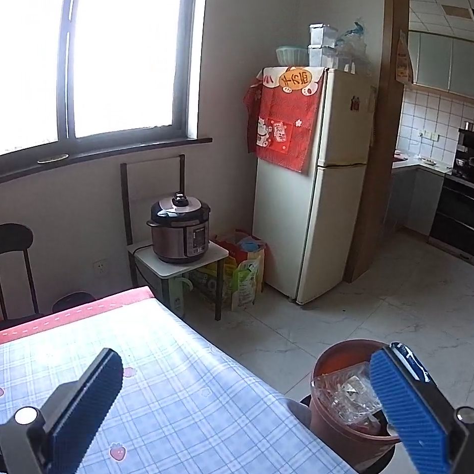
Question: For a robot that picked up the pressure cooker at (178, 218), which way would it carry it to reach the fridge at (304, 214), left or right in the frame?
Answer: Right

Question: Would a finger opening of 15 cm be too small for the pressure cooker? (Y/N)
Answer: Y

